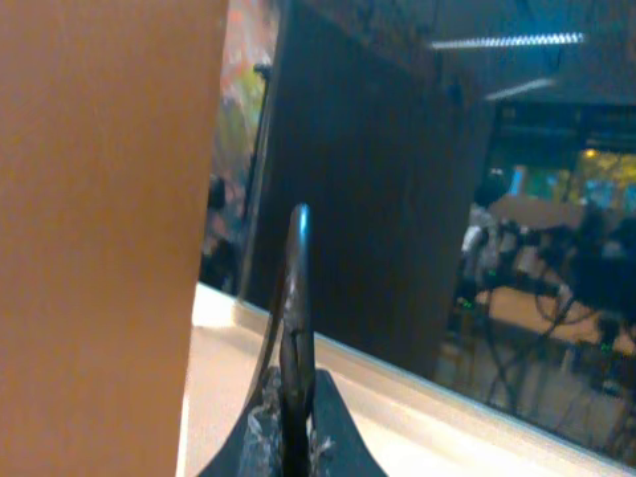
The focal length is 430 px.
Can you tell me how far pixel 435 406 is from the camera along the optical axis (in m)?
0.364

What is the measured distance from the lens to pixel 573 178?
338mm

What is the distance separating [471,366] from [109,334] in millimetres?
342

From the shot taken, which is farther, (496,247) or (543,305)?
(496,247)

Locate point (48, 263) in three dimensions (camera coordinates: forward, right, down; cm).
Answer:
(36.2, -23.3, 2.1)

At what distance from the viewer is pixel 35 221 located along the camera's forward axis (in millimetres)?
348

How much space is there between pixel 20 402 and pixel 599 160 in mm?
510

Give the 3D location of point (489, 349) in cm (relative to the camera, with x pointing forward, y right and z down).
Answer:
(36.8, 14.6, 9.4)

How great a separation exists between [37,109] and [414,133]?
1.087 feet

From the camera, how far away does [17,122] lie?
32.8cm

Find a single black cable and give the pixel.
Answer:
[272, 331]

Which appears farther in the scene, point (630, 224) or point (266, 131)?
point (266, 131)

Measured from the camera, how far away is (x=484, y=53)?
1.262ft

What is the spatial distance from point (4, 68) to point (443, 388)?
0.439 meters

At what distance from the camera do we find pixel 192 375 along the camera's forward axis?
0.519 m

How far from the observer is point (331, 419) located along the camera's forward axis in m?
0.070

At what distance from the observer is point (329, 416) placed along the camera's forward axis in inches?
2.79

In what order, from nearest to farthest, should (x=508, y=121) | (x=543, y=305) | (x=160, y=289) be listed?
(x=543, y=305), (x=508, y=121), (x=160, y=289)
